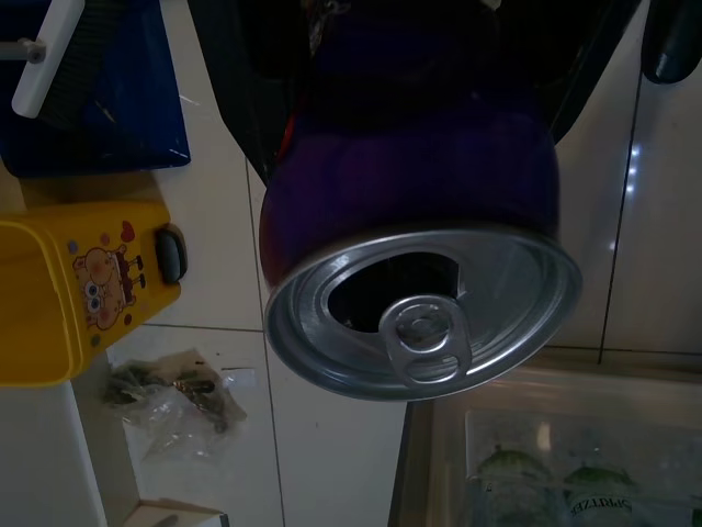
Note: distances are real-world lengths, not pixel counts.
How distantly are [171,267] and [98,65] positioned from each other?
29.4cm

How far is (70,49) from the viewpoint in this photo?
53.9 cm

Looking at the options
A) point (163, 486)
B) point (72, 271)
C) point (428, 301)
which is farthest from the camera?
point (163, 486)

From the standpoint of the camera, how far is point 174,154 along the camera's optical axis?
628mm

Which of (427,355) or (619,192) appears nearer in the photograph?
(427,355)

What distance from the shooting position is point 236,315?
2.305ft

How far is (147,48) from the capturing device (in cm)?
58.6

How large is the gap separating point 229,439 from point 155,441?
12.4cm

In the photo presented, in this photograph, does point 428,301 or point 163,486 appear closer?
point 428,301

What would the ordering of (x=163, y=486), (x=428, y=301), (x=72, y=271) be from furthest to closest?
(x=163, y=486), (x=72, y=271), (x=428, y=301)

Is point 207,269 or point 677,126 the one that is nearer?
point 677,126

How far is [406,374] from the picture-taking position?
0.069 meters

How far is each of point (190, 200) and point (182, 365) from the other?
29.2cm

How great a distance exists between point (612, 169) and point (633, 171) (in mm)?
24

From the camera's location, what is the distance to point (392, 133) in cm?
5.8

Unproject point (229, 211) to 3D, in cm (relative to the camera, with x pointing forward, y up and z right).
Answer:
(64.6, 8.7, -18.2)

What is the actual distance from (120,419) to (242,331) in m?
0.325

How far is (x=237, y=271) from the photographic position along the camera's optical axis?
2.219ft

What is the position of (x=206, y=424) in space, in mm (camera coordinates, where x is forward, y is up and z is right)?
(736, -262, -248)

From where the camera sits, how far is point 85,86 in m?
0.596

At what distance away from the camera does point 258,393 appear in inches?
29.13

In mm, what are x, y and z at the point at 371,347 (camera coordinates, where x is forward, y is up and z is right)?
(77, -14, 3)
